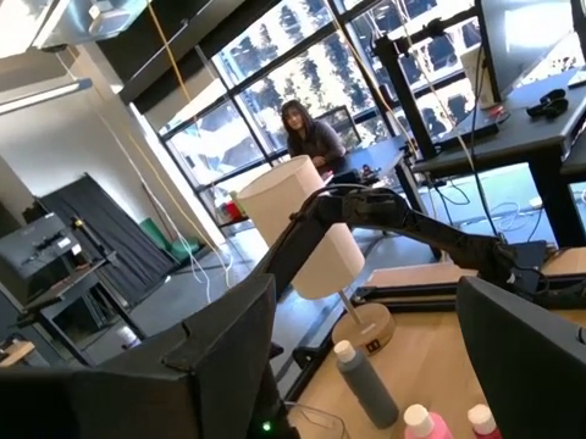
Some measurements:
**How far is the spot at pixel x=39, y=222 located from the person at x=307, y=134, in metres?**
About 2.13 metres

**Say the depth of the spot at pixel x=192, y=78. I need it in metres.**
About 4.66 metres

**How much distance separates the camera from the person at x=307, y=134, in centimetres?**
About 315 centimetres

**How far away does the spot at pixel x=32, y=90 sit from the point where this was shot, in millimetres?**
About 4145 millimetres

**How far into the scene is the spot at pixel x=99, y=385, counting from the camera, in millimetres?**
About 41 millimetres

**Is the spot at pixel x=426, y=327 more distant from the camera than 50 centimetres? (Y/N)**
Y

